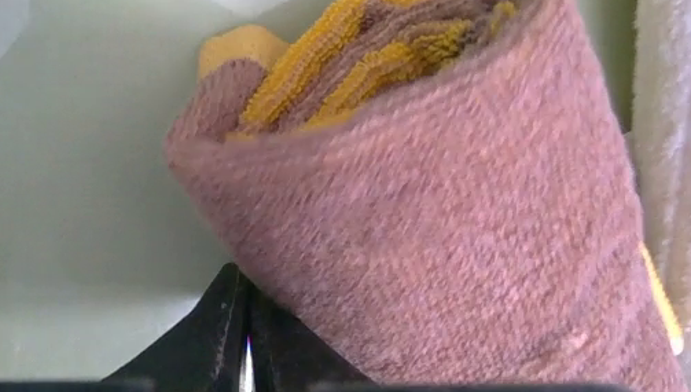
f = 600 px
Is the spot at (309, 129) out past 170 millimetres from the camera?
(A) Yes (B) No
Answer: B
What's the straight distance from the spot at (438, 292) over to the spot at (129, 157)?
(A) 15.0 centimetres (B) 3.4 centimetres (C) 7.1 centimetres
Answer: C
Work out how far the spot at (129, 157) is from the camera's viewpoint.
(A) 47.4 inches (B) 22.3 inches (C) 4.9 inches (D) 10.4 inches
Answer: C
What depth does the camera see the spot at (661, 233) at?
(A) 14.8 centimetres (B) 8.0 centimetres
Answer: A
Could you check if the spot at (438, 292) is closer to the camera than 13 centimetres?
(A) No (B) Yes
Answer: B
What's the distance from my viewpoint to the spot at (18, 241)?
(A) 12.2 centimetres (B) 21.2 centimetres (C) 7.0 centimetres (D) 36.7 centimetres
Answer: A
